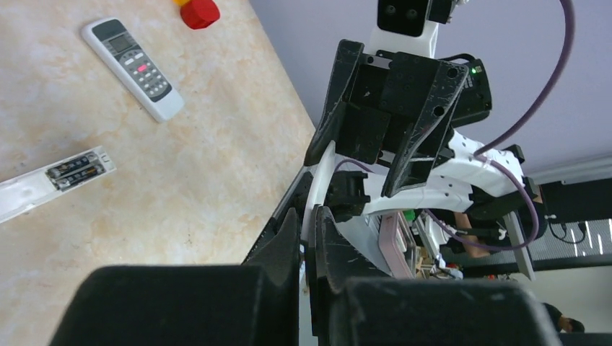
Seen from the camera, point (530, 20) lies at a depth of 61 cm.
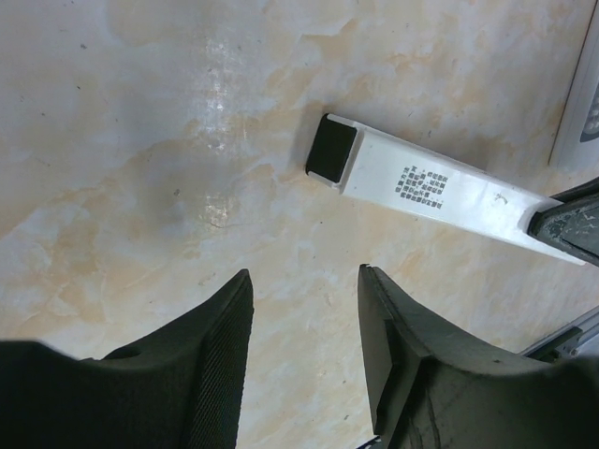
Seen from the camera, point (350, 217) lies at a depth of 22 cm.
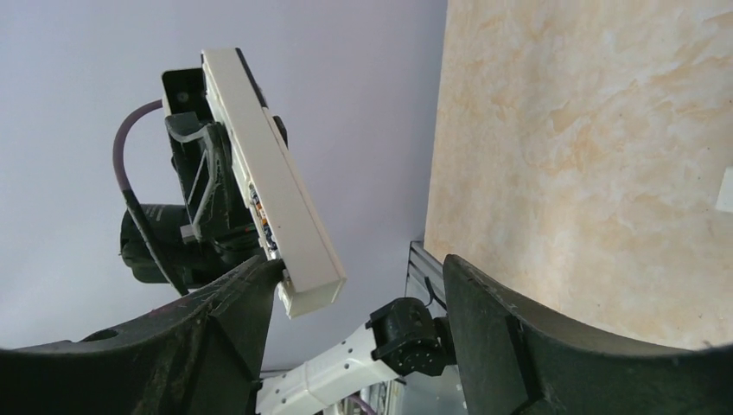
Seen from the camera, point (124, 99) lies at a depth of 63 cm.
